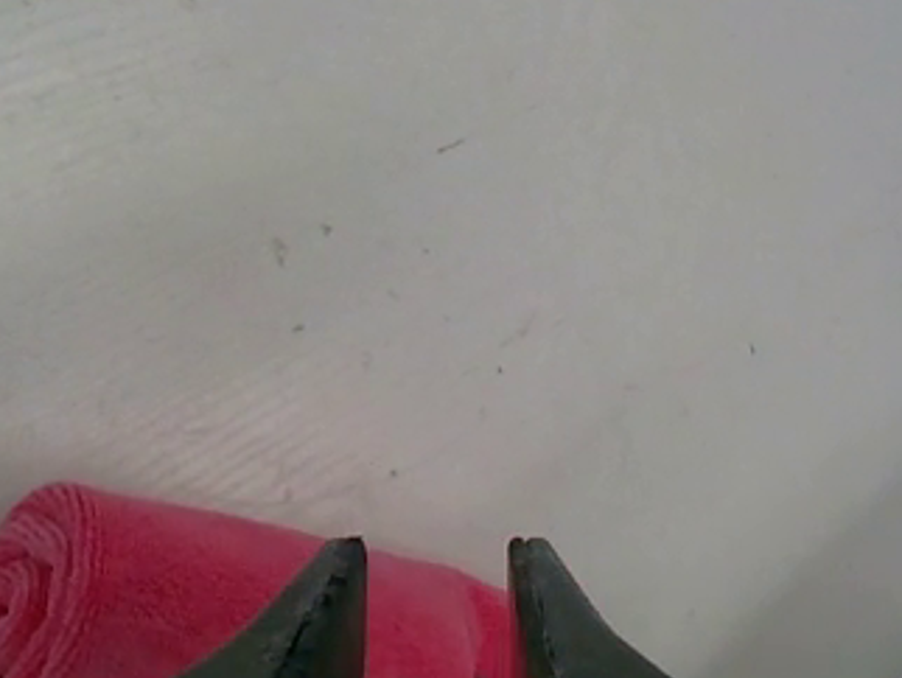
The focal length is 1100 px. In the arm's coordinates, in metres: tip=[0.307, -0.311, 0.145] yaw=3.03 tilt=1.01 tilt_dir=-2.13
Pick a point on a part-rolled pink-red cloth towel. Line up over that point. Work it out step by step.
Part-rolled pink-red cloth towel: at (99, 592)
Spot straight below the gripper: (170, 494)
Gap right in the image ≈ -0.021 m
Gap up in the image ≈ -0.016 m
Image right, in the arm's axes = (cos(yaw), sin(yaw)) = (cos(3.03), sin(3.03)) = (-0.994, 0.111)
Image up, in the arm's axes = (-sin(yaw), cos(yaw)) = (-0.111, -0.994)
Move = gap right · image right + gap up · image up = -0.021 · (-0.994, 0.111) + (-0.016) · (-0.111, -0.994) = (0.023, 0.014) m
Goal = tip + move = (0.307, -0.311) + (0.023, 0.014) = (0.330, -0.297) m
Distance to move = √(0.023² + 0.014²) = 0.027 m
Lined up before moving (within 0.02 m)? 0.027 ≥ 0.02, so no
